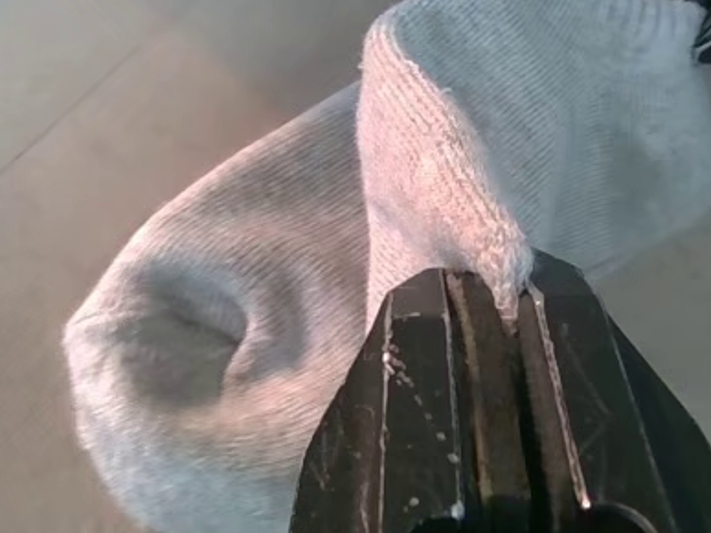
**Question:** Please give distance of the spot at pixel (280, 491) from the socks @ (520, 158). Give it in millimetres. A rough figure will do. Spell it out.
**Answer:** sixty-five millimetres

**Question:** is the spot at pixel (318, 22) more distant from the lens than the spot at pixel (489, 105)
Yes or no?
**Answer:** yes

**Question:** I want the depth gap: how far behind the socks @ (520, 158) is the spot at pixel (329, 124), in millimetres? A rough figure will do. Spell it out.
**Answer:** thirty-five millimetres

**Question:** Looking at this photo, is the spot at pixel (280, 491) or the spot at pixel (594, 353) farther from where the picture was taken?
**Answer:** the spot at pixel (280, 491)

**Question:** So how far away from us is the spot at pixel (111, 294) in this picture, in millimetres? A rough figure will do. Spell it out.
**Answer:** one hundred twenty-six millimetres

